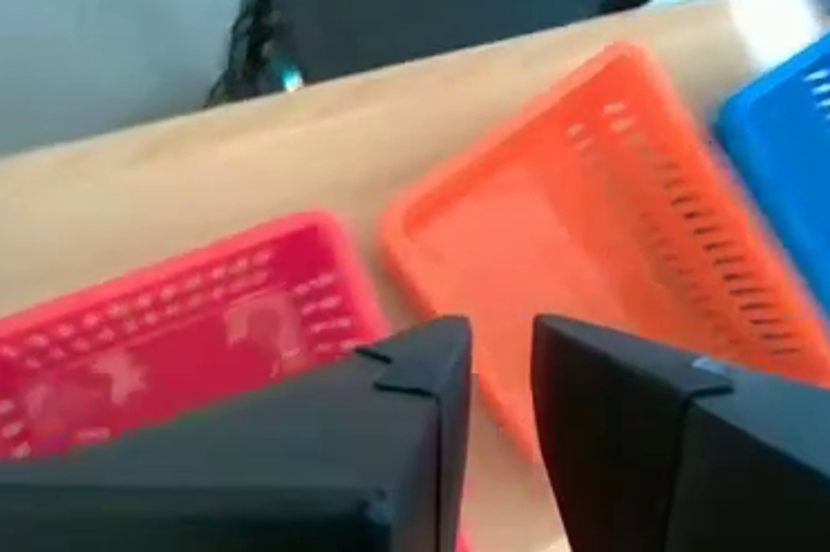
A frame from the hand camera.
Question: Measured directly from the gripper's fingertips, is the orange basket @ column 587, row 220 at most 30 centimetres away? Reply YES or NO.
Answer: YES.

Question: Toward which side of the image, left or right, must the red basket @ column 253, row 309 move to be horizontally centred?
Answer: Right.

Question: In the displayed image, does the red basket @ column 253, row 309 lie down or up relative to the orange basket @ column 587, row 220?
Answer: Down.

